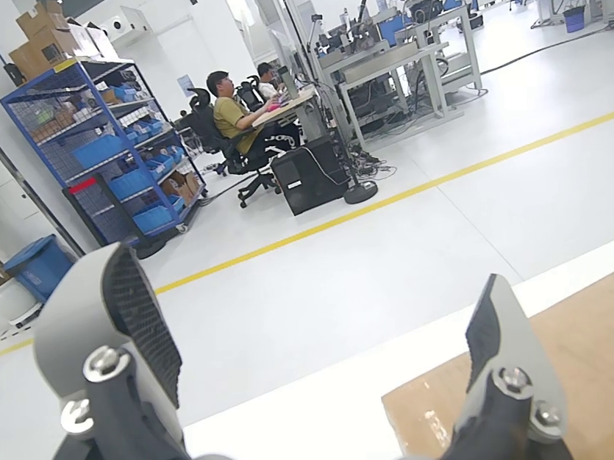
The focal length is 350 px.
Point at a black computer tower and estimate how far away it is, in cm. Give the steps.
Pixel: (311, 175)
Edges: (282, 189), (339, 163)
Size in the image = √((339 − 282)² + (189 − 163)²) = 63 px
True size ≈ 47.1 cm
Depth = focal length × true size ÷ size in the image = 350 × 47.1 ÷ 63 = 261.7 cm
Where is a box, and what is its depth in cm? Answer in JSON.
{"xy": [46, 13], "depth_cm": 265.3}
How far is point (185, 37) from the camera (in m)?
5.009
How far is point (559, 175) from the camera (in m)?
1.788
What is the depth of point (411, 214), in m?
2.092
